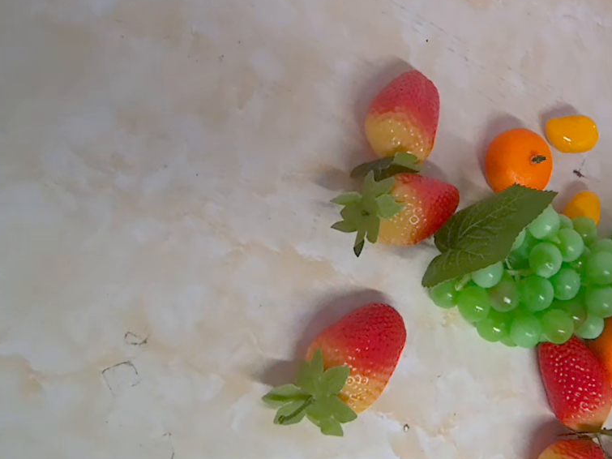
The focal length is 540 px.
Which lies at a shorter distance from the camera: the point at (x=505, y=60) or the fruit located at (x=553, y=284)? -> the fruit located at (x=553, y=284)
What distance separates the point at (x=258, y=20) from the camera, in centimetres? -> 29.0 cm, roughly.
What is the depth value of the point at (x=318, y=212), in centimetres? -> Maybe 28.6 cm.
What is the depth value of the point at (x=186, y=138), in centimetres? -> Estimated at 26.9 cm.
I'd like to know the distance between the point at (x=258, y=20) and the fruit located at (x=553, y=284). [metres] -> It comes to 0.210 m.
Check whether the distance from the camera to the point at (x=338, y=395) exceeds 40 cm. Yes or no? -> no
